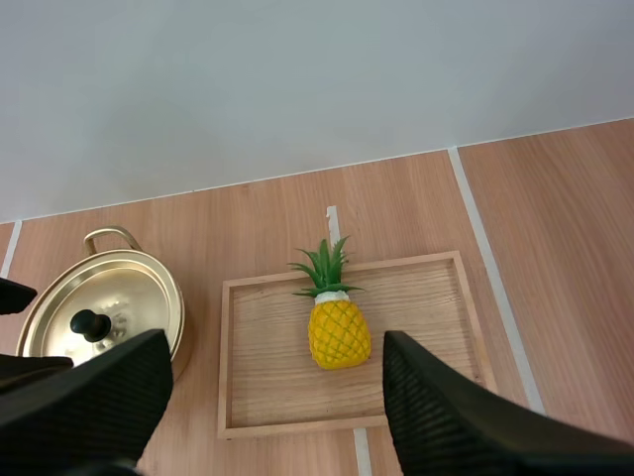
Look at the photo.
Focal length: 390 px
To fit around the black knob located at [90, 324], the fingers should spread 3.4 cm.
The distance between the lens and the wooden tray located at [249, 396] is 38.6 cm.
